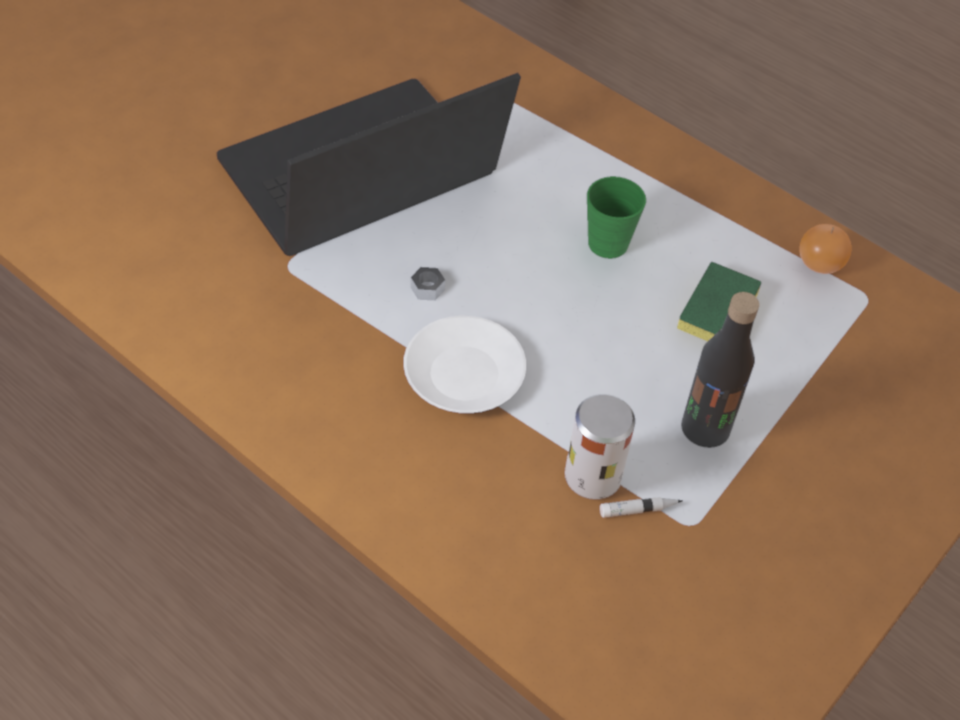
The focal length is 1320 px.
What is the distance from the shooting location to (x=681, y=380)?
5.325 feet

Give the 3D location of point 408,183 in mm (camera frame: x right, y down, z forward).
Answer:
(-93, -231, 1722)

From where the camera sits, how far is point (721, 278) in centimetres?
169.5

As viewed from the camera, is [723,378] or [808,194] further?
[808,194]

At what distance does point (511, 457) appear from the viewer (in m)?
1.54

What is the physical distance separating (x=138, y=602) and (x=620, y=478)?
123.4cm

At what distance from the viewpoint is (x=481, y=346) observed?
1.63 m

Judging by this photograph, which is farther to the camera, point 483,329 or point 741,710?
point 483,329

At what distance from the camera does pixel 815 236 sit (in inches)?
67.18

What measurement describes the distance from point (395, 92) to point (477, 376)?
1.699 ft

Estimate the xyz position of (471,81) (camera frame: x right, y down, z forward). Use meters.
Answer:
(-0.013, -0.411, 1.946)

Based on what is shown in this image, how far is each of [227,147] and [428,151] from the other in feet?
1.04

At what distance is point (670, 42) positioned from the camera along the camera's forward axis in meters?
3.45

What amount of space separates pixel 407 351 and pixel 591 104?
0.55 meters

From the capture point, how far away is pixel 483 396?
1.59 metres

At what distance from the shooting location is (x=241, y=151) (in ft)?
5.96

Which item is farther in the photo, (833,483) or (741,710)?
(833,483)
